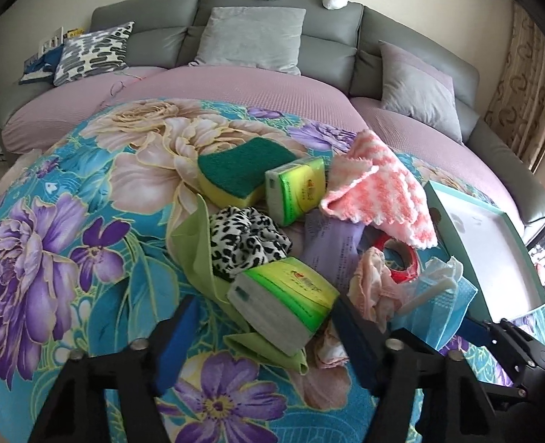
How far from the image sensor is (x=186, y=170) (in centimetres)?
24.0

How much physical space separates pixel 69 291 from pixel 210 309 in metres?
0.121

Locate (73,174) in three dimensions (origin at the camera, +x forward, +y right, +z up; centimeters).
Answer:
(20.7, -24.9, 6.6)

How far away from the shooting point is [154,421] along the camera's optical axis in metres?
0.037

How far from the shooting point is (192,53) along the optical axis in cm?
80.9

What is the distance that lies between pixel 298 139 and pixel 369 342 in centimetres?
32.1

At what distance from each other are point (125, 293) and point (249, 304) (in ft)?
0.342

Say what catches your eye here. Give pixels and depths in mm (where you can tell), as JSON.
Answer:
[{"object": "floral blanket", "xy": [58, 243]}, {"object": "leopard scrunchie", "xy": [245, 239], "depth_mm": 136}, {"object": "green cloth", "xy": [194, 258]}, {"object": "green sponge", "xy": [235, 172], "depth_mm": 210}, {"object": "pink striped towel", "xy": [378, 190], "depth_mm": 194}, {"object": "green tissue pack", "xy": [284, 296], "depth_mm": 103}]

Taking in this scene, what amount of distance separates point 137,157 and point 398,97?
2.803ft

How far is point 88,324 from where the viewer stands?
11.5 centimetres

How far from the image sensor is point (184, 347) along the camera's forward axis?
0.084 m

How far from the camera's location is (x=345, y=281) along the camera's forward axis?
155mm

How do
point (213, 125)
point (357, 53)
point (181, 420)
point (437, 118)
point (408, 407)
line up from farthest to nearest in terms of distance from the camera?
point (357, 53), point (437, 118), point (213, 125), point (181, 420), point (408, 407)

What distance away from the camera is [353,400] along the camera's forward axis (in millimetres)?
116

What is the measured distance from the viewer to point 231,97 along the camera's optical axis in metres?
0.456

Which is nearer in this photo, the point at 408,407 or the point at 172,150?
the point at 408,407

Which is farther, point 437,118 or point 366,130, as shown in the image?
point 437,118

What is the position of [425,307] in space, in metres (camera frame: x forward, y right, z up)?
(0.107, 0.090, -0.048)
